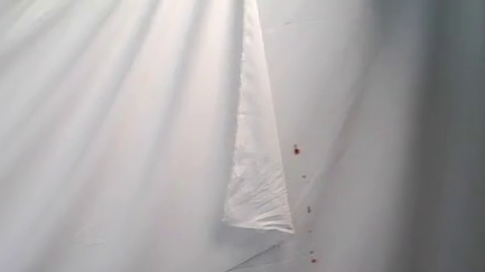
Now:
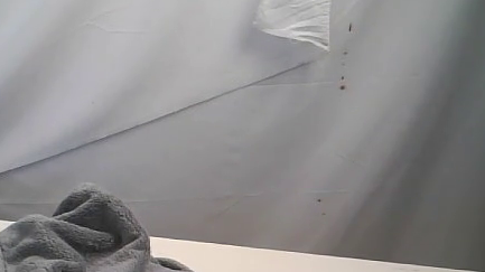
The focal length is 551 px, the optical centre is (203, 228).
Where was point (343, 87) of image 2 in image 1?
[314, 260]
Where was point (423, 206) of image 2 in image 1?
out of view
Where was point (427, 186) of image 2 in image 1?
out of view
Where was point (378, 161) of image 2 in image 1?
out of view
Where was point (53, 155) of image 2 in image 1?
out of view
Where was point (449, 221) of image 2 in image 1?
out of view
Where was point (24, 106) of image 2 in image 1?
out of view
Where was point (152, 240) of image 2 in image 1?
out of view
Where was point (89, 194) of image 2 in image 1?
out of view
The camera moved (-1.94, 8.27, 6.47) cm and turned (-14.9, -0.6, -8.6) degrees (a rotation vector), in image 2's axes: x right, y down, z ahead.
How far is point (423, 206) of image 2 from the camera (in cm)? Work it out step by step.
Same point in image 1: out of view, so can't triangulate
Estimated depth ≈ 122.0 cm
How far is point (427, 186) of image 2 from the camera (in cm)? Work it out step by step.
Same point in image 1: out of view, so can't triangulate
Estimated depth ≈ 120.4 cm
